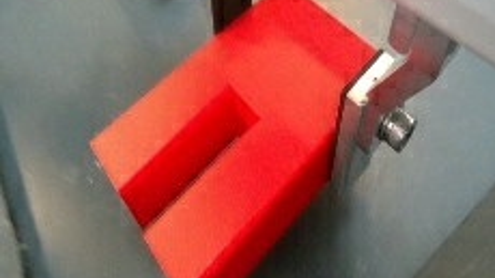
1. Let me know the length of the block. Reply in plain English.
around 10.6cm
2. Give the depth of the block relative to the camera. Reply in plain English.
Approximately 11.8cm.
